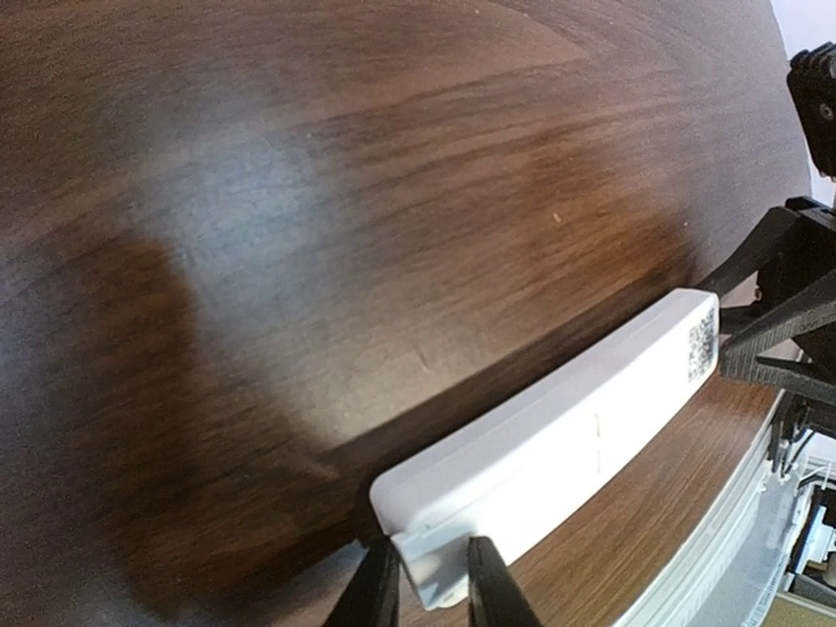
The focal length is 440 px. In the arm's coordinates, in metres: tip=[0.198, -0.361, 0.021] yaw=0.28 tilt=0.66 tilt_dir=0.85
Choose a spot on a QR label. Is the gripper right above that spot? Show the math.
QR label: pixel (703, 333)
Going straight down, the gripper lands at: (433, 555)
Gap right in the picture ≈ 0.116 m
Gap up in the picture ≈ 0.047 m
Picture right, in the arm's axes = (cos(yaw), sin(yaw)) = (cos(0.28), sin(0.28)) = (0.961, 0.276)
Picture up, in the arm's axes = (-sin(yaw), cos(yaw)) = (-0.276, 0.961)
Move = gap right × picture right + gap up × picture up = 0.116 × (0.961, 0.276) + 0.047 × (-0.276, 0.961) = (0.099, 0.077) m
Goal = tip + move = (0.198, -0.361) + (0.099, 0.077) = (0.297, -0.284) m
Length of the move = √(0.099² + 0.077²) = 0.125 m
Lined up (within 0.02 m)? 0.125 ≥ 0.02, so no
